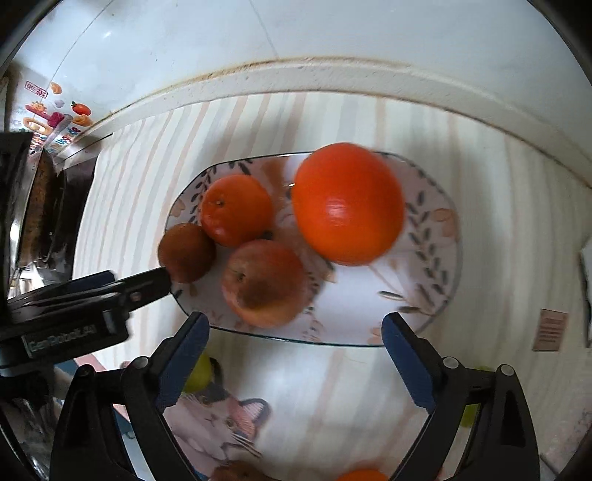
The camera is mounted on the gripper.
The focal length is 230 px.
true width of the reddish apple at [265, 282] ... 0.057 m.
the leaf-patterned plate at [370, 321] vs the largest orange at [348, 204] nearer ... The largest orange.
